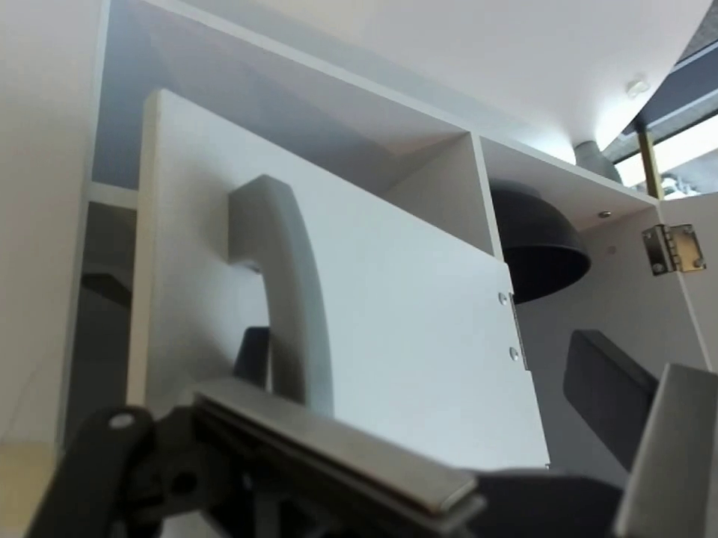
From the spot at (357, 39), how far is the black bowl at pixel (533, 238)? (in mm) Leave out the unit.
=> 188
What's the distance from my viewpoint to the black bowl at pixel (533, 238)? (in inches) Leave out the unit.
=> 16.2
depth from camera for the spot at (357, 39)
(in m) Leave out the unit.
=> 0.362
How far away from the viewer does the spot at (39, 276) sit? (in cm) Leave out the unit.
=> 17.3
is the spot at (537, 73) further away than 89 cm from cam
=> No.
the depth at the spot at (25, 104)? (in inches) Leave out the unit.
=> 7.5
